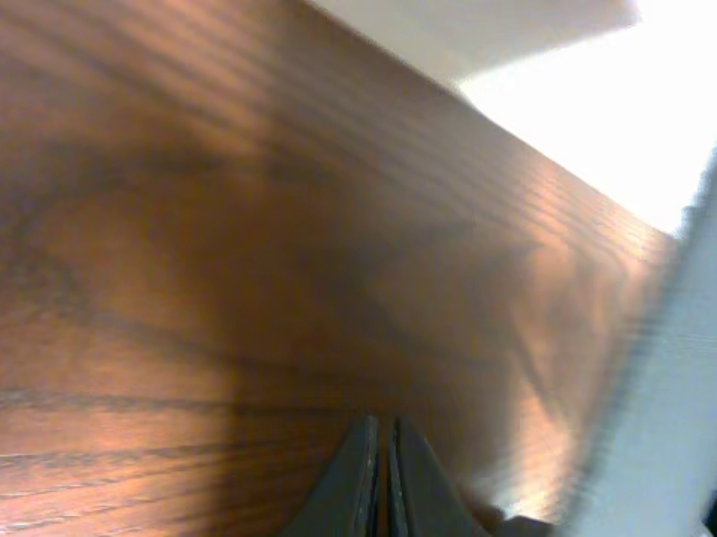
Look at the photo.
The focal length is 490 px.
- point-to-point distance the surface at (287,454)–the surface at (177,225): 0.086 m.
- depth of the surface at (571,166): 0.369 m.
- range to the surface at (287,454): 0.169 m.
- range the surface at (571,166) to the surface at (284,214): 0.280 m.
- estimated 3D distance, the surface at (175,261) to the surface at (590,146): 0.328 m.
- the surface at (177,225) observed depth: 0.146 m.
